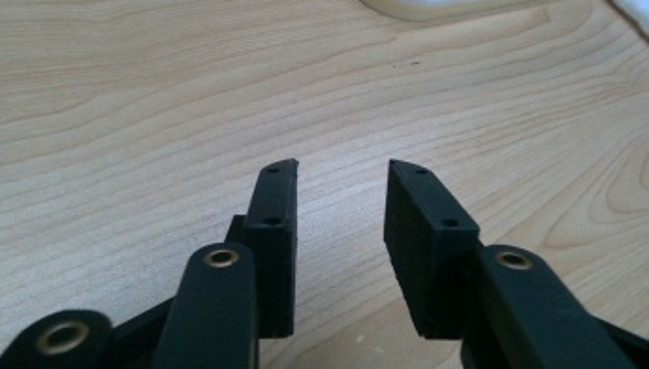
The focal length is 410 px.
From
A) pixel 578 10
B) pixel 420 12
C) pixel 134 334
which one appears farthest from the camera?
pixel 578 10

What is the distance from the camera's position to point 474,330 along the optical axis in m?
0.074

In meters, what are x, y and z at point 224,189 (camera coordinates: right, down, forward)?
(-0.036, 0.002, 0.147)

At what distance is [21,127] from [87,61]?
0.041 metres

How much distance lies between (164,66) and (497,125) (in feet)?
0.519

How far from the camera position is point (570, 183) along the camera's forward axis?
190mm

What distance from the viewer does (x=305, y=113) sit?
177 mm

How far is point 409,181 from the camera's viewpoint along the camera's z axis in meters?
0.093

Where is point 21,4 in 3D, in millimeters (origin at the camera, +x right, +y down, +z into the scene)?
(-139, -82, 176)

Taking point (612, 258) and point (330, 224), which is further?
point (612, 258)

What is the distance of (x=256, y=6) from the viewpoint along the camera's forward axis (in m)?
0.213

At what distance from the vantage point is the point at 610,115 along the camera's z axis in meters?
0.228

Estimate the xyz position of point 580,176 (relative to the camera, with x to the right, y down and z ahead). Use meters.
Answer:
(0.118, -0.004, 0.195)

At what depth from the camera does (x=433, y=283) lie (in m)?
0.078

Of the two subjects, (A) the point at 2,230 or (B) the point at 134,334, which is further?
(A) the point at 2,230

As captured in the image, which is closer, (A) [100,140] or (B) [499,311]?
(B) [499,311]

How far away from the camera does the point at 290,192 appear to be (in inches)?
3.47

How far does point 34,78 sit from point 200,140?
0.072 meters

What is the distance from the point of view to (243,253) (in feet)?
0.231

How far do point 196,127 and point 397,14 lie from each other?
140 millimetres

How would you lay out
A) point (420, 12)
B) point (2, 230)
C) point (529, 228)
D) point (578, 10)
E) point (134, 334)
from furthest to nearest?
point (578, 10)
point (420, 12)
point (529, 228)
point (2, 230)
point (134, 334)

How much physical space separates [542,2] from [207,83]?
24.9 cm

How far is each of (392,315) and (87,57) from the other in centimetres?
16.0
